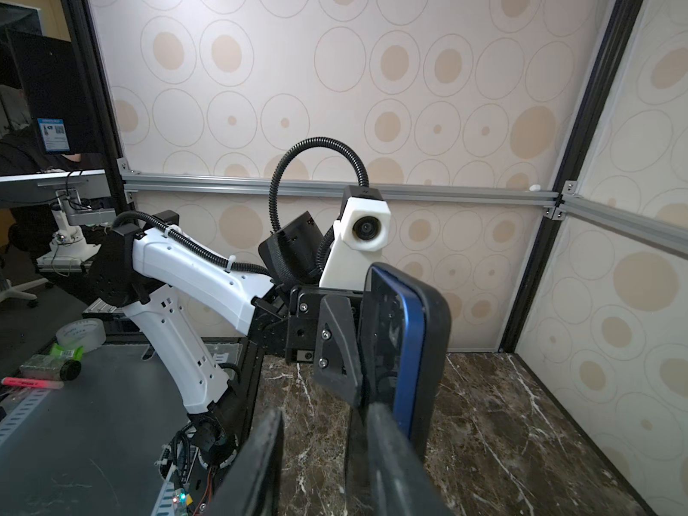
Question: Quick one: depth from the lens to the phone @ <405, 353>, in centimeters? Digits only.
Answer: 11.0

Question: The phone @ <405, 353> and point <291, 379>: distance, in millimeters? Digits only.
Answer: 665

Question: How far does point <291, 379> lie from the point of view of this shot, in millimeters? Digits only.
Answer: 708

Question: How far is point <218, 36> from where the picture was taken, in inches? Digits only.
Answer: 21.2

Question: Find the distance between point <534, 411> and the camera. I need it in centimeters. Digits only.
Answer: 69.5

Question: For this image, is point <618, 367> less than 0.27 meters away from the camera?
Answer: no

